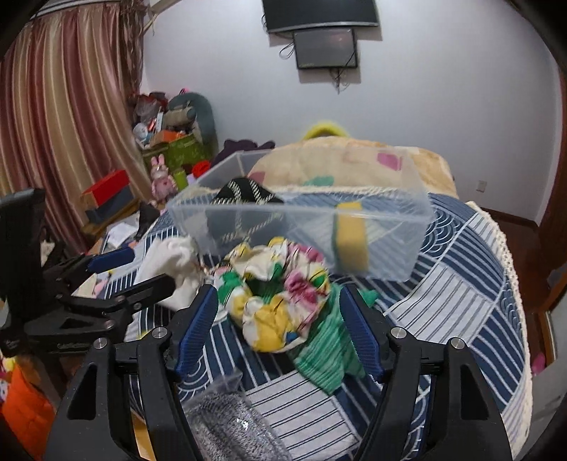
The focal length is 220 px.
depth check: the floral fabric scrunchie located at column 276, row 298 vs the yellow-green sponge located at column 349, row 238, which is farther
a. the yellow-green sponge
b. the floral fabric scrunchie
a. the yellow-green sponge

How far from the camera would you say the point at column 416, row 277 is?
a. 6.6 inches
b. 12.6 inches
a. 6.6 inches

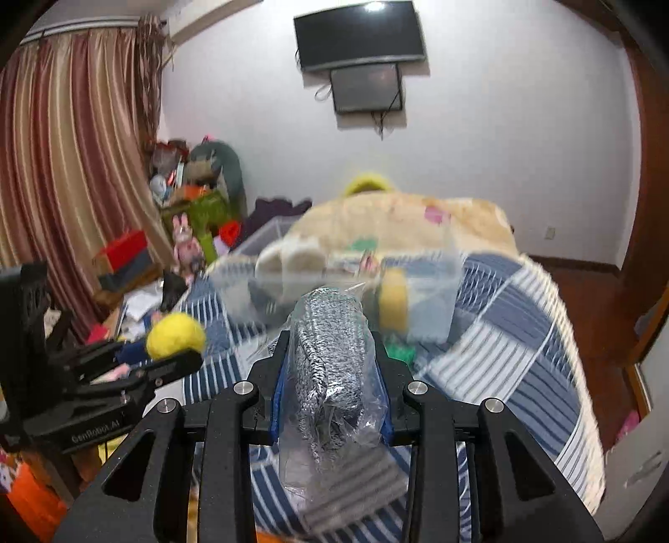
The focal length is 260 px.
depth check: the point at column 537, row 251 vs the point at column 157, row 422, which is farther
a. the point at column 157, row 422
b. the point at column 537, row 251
b. the point at column 537, row 251

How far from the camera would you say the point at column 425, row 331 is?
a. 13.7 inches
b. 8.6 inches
b. 8.6 inches

